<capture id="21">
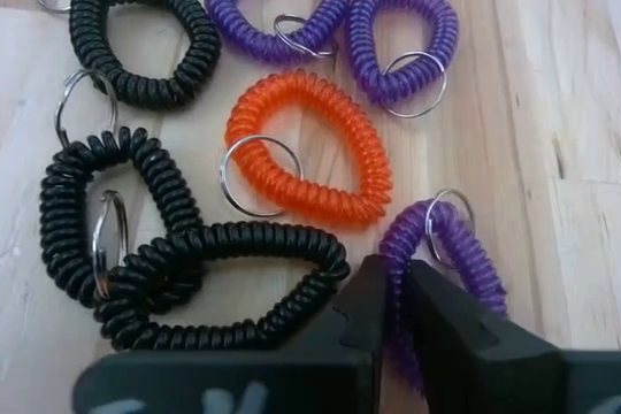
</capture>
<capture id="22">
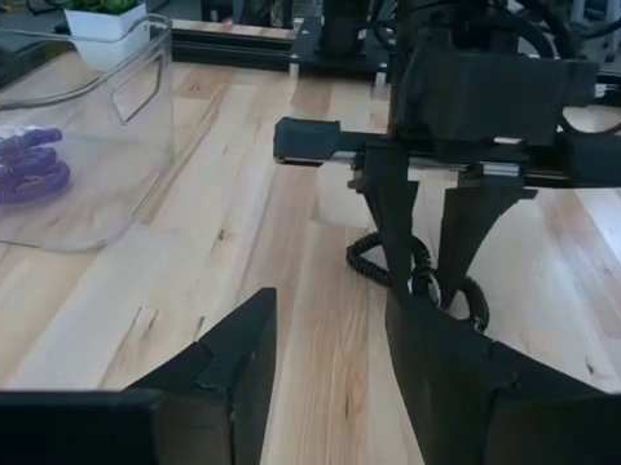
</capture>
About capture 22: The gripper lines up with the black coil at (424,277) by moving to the right.
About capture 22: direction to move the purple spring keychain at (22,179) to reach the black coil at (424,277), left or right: right
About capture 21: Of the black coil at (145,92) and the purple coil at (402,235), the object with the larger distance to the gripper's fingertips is the black coil.
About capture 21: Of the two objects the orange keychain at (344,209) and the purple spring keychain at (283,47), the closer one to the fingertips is the orange keychain.
